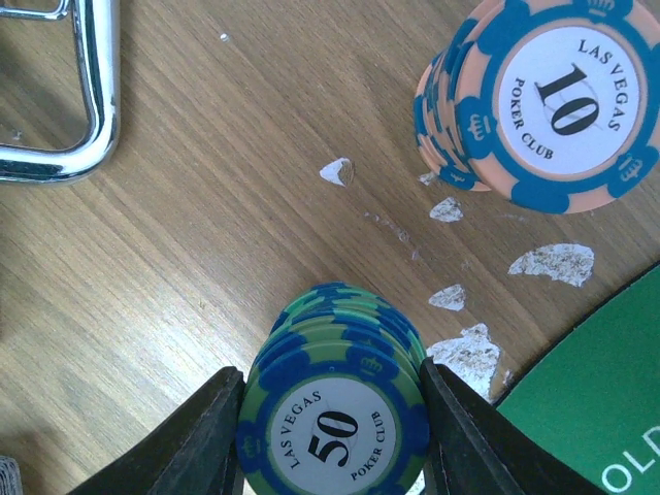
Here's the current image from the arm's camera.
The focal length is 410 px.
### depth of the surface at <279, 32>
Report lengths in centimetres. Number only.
11.6

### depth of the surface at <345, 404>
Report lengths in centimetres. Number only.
8.1

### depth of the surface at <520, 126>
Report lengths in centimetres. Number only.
7.1

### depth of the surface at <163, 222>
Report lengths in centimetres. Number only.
12.1

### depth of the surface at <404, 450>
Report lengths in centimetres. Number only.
8.2

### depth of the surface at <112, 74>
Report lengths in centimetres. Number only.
10.9

